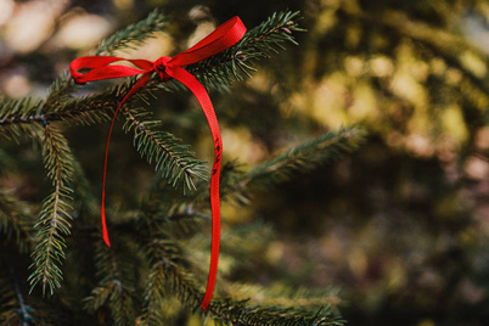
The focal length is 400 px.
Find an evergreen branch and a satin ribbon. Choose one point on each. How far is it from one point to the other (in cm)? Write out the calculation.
Evergreen branch: pixel (52, 213), depth ≈ 23.3 cm
Satin ribbon: pixel (197, 90), depth ≈ 22.7 cm
Gap in the image plane ≈ 11.0 cm
Depth gap = 23.3 − 22.7 = 0.6 cm
Straight-line distance = √(gap in the image plane² + depth gap²) = √(11.0² + 0.6²) = 11.0 cm
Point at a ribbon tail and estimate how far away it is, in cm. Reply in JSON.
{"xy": [214, 172], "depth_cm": 23.0}
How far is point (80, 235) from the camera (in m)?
0.300
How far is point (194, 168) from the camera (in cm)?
22.1
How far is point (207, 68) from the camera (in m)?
0.233
